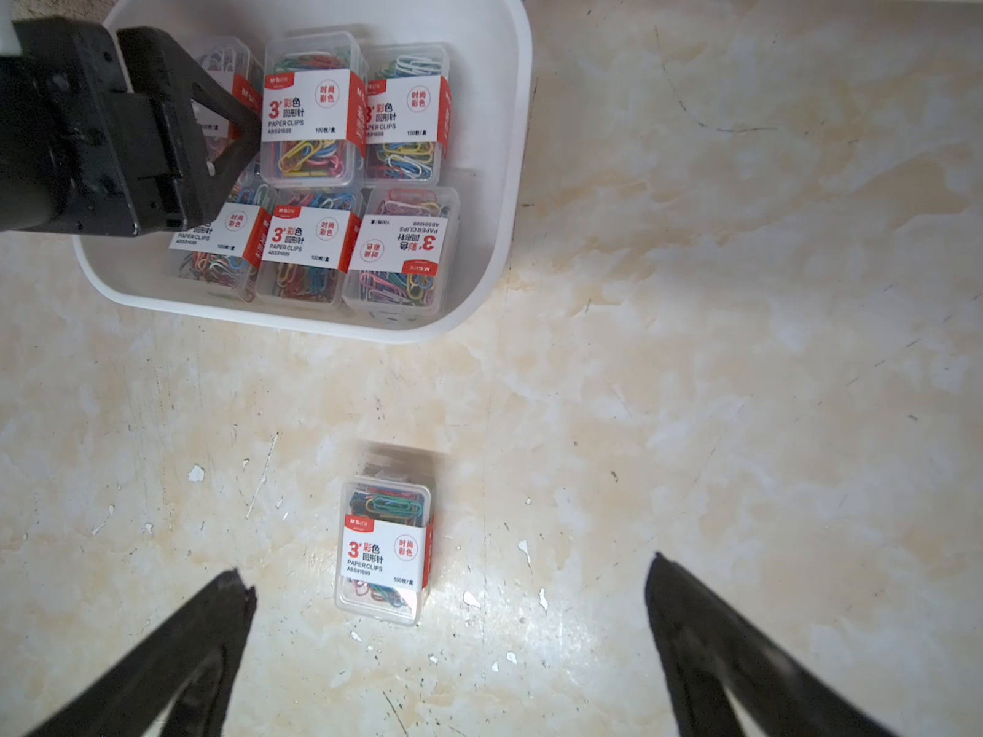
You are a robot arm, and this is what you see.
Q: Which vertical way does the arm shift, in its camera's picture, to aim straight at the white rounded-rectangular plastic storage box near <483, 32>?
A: To face the white rounded-rectangular plastic storage box head-on, the arm should shift in its camera frame up.
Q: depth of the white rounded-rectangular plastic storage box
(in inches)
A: The white rounded-rectangular plastic storage box appears at a camera distance of 8.2 inches.
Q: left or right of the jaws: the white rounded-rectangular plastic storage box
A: For alignment with the white rounded-rectangular plastic storage box, the direction of travel is right.
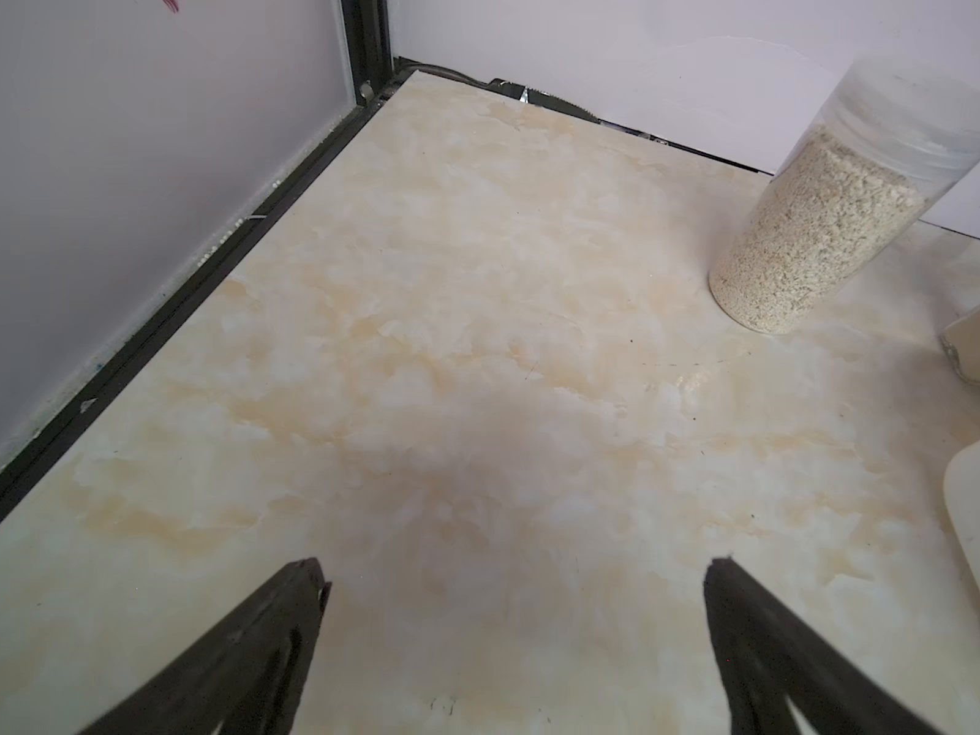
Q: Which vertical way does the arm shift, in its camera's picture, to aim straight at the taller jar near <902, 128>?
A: To face the taller jar head-on, the arm should shift in its camera frame up.
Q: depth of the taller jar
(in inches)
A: The taller jar appears at a camera distance of 6.5 inches.
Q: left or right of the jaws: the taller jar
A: For alignment with the taller jar, the direction of travel is right.
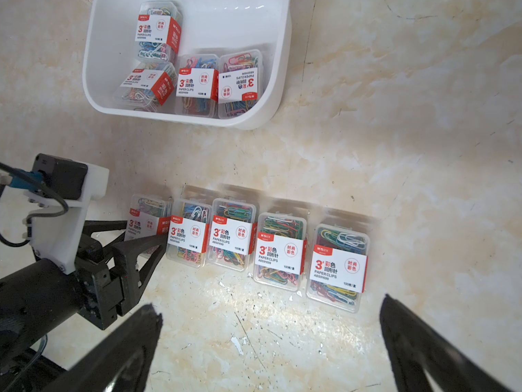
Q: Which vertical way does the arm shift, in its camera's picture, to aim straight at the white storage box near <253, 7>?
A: To face the white storage box head-on, the arm should shift in its camera frame up.
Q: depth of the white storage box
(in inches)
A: The white storage box appears at a camera distance of 11.1 inches.
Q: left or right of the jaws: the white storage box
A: For alignment with the white storage box, the direction of travel is left.
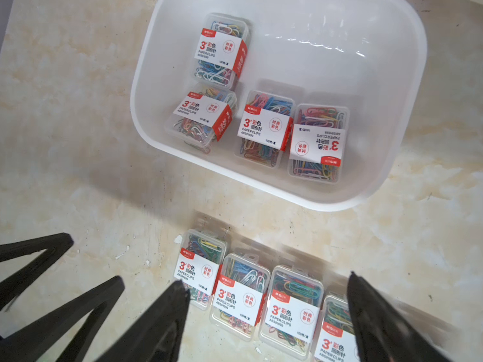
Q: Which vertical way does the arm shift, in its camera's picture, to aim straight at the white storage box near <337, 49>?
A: To face the white storage box near <337, 49> head-on, the arm should shift in its camera frame up.
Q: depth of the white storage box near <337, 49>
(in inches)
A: The white storage box near <337, 49> appears at a camera distance of 9.1 inches.
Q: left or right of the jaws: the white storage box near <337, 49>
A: For alignment with the white storage box near <337, 49>, the direction of travel is right.
